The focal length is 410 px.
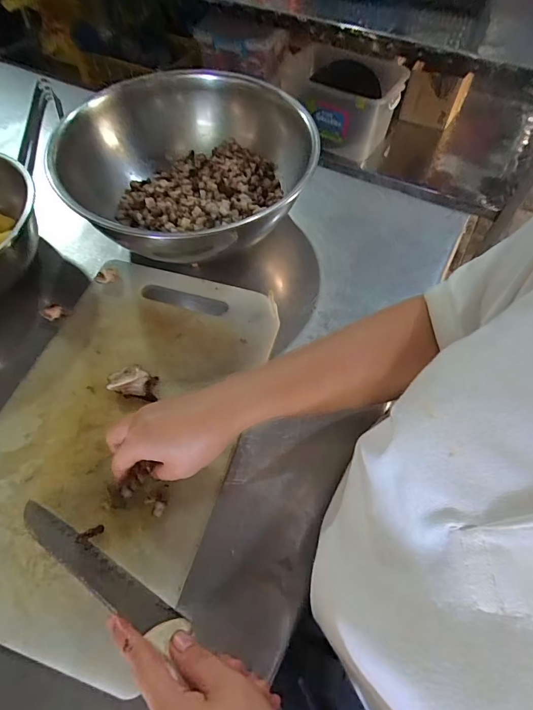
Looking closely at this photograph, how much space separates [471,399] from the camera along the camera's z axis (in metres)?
0.188

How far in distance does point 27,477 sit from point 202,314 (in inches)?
9.73

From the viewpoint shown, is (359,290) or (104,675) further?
(359,290)

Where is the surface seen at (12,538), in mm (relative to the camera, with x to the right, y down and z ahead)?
(-224, 162, 357)

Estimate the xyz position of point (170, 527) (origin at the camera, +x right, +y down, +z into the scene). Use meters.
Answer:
(-0.085, 0.153, 0.360)

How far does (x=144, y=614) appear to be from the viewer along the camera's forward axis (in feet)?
0.991

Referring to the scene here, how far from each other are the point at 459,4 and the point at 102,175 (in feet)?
3.558

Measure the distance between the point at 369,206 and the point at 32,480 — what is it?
1.850ft

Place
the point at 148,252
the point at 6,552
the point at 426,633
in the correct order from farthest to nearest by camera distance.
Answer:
the point at 148,252
the point at 6,552
the point at 426,633

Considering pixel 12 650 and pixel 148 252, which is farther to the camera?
pixel 148 252

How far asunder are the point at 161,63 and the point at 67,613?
1.643 m

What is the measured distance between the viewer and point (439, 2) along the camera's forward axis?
102.4 cm

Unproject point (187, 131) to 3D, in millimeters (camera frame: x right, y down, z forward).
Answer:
(-113, -319, 578)

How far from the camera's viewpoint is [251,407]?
0.328m

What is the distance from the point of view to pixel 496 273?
277 millimetres

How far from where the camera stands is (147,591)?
0.329 metres

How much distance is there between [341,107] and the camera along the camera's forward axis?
1.279 m

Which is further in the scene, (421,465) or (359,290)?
(359,290)

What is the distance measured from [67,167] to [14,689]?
484 mm

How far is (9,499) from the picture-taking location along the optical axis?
0.373m

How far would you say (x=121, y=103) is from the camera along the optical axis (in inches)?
20.18

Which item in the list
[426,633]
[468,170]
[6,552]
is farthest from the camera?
[468,170]

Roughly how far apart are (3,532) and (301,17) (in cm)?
134.9
